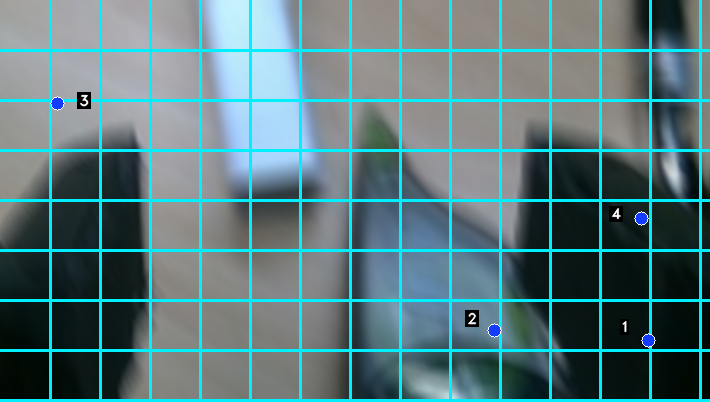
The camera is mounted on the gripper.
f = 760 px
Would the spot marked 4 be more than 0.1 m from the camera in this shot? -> No
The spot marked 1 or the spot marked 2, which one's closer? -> spot marked 1
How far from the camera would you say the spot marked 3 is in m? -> 0.177
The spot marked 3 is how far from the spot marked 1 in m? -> 0.146
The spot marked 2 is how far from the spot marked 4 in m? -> 0.073
